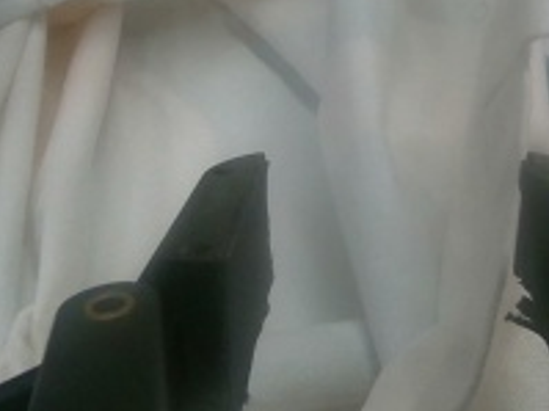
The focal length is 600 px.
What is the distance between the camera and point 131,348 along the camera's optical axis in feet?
0.21

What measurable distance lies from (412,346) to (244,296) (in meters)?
0.07

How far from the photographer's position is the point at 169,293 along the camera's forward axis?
75mm

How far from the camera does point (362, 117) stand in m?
0.17

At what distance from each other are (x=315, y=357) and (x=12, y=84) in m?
0.15

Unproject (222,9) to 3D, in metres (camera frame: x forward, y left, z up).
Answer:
(0.280, 0.024, 0.092)

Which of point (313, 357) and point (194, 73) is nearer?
point (313, 357)

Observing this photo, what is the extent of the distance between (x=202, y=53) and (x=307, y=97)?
56 millimetres

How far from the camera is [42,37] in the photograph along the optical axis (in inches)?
9.22

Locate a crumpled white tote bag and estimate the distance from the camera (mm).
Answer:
(100, 114), 229 mm

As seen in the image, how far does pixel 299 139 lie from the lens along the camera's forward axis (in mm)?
240

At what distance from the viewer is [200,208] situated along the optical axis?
0.09 m

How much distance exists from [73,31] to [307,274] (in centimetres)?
14.1

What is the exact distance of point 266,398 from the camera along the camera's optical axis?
171mm

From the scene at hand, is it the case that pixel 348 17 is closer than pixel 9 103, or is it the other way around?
pixel 348 17

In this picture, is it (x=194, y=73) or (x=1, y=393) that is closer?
(x=1, y=393)

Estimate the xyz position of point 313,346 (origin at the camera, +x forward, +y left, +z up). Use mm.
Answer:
(168, -11, -39)

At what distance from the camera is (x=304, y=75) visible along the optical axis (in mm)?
249
